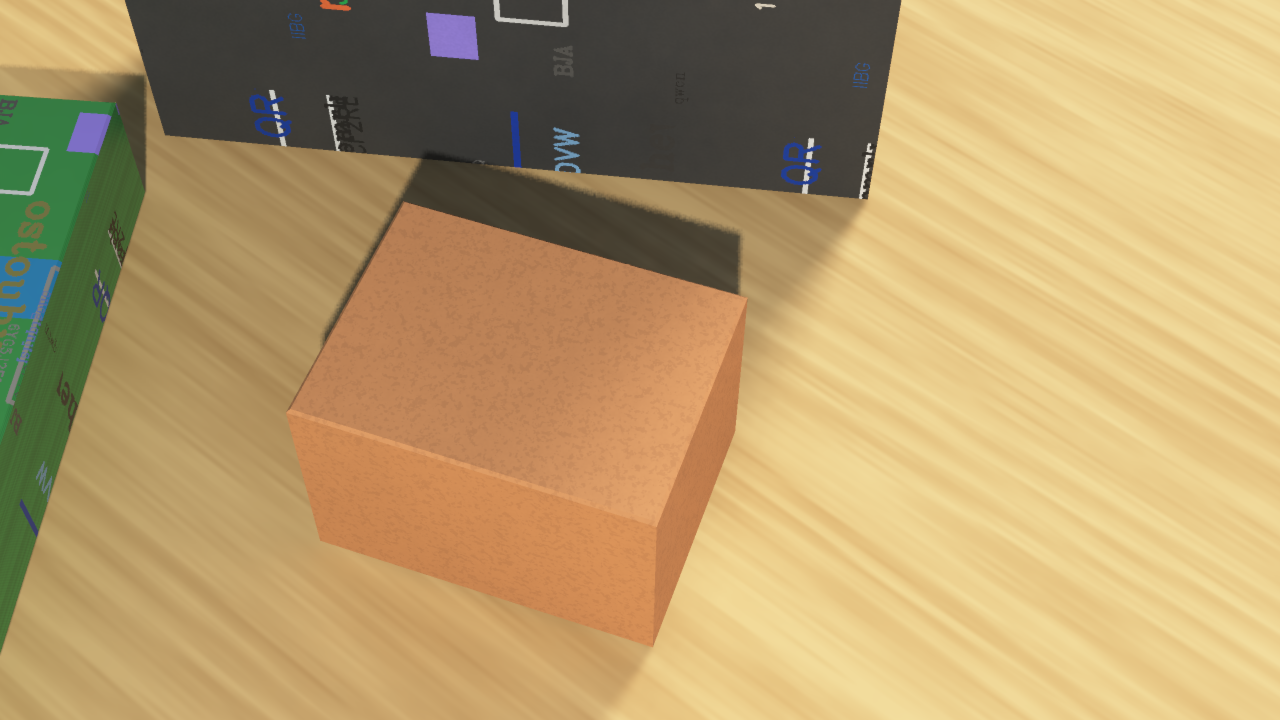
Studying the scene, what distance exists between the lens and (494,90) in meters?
0.500

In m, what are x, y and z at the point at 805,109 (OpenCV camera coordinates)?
(0.044, -0.067, 0.492)

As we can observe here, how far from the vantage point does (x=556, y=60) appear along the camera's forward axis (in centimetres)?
48.7

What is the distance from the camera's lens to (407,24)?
0.483 metres

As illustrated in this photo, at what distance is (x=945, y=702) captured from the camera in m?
0.431

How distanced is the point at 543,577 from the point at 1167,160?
0.228 meters

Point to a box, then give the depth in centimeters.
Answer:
[522,419], 40.6 centimeters

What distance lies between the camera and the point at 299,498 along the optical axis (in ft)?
1.515

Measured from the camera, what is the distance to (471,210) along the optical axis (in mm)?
516

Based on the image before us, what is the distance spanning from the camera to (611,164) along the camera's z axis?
1.702 feet

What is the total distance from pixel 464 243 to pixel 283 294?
0.085 metres

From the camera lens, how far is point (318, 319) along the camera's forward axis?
19.45 inches

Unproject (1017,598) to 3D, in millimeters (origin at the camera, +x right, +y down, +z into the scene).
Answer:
(92, 58, 447)

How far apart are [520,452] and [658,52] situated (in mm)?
132

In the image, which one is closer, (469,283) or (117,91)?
(469,283)

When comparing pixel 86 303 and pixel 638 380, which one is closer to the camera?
pixel 638 380

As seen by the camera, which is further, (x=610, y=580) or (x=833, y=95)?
(x=833, y=95)

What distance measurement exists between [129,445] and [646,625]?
0.144 m
